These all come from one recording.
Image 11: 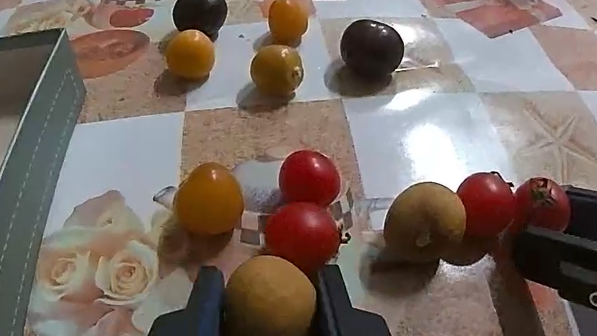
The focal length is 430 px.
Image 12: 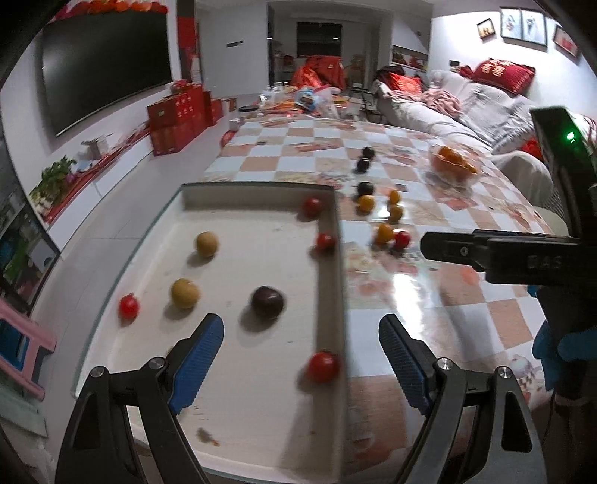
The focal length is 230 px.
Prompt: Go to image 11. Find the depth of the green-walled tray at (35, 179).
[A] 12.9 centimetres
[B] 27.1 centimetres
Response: A

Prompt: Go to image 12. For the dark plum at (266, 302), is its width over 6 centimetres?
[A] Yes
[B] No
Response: B

